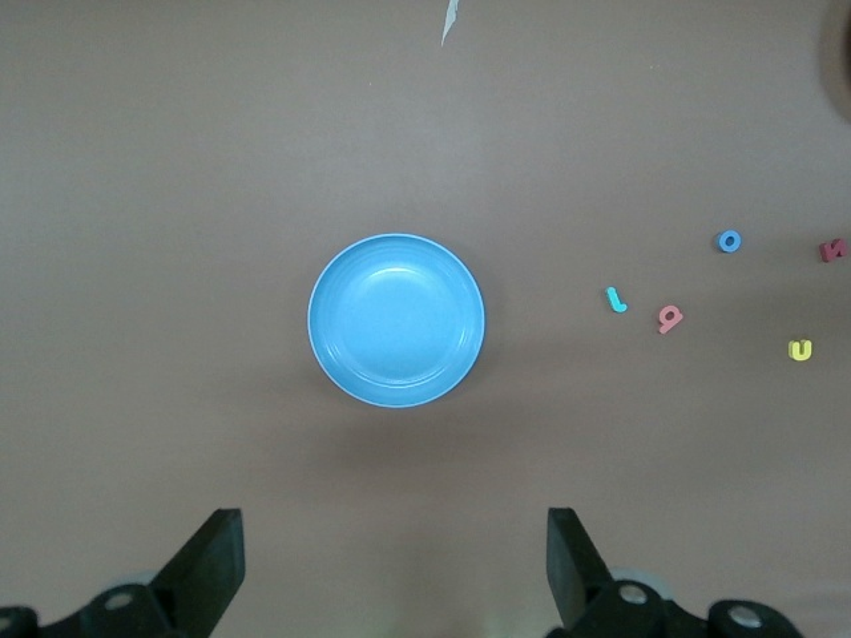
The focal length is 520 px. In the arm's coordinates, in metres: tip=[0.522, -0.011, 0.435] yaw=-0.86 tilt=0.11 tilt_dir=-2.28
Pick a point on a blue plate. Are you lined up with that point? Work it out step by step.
Blue plate: at (396, 309)
Spot straight below the gripper: (414, 305)
Offset right in the image ≈ -0.020 m
Offset up in the image ≈ -0.004 m
Image right, in the arm's axes = (cos(yaw), sin(yaw)) = (cos(-0.86), sin(-0.86)) = (0.652, -0.758)
Image up, in the arm's axes = (-sin(yaw), cos(yaw)) = (0.758, 0.652)
Move = offset right × image right + offset up × image up = -0.020 × (0.652, -0.758) + (-0.004) × (0.758, 0.652) = (-0.016, 0.013) m
Goal = tip + move = (0.522, -0.011) + (-0.016, 0.013) = (0.506, 0.002) m
Length of the move = √((-0.016)² + 0.013²) = 0.021 m
Lined up (within 0.02 m)? 0.021 ≥ 0.02, so no
